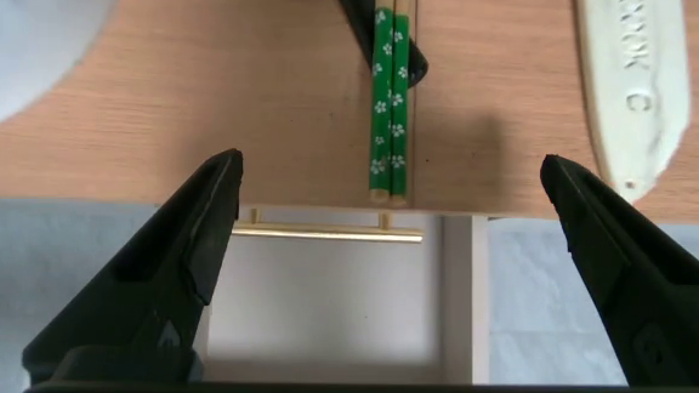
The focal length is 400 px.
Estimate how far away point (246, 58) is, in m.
0.19
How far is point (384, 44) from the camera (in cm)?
17.8
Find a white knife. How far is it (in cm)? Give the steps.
Pixel: (632, 66)
Endpoints: (583, 81), (688, 72)
Size in pixels = √((688 − 583)² + (81 − 72)²) = 105 px
True size ≈ 5.2 cm
Distance from the camera = focal length × true size ÷ size in pixels = 400 × 5.2 ÷ 105 = 19.8 cm
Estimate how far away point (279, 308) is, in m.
0.55
